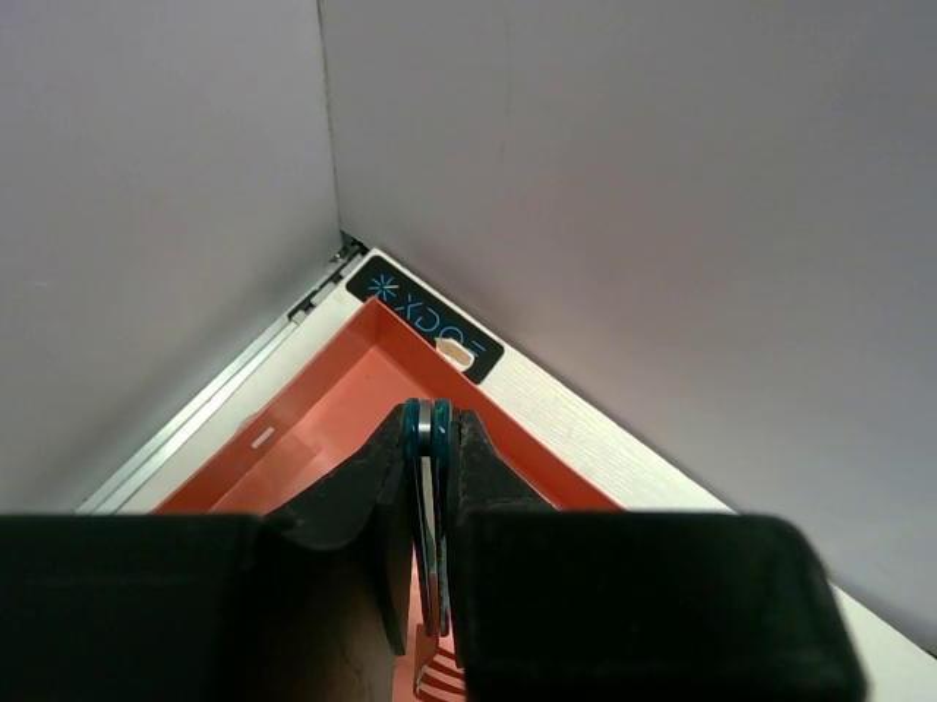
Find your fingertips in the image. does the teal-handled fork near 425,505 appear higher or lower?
The teal-handled fork near 425,505 is lower in the image.
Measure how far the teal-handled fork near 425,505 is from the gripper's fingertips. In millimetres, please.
Approximately 33 millimetres.
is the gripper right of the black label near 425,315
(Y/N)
Y
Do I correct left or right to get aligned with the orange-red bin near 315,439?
I'd say left.
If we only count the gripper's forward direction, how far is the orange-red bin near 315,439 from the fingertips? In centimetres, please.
That'd be 9.7 centimetres.
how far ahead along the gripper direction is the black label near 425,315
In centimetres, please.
The black label near 425,315 is 18.4 centimetres ahead.
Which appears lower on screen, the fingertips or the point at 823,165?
In the photo, the fingertips appear lower than the point at 823,165.
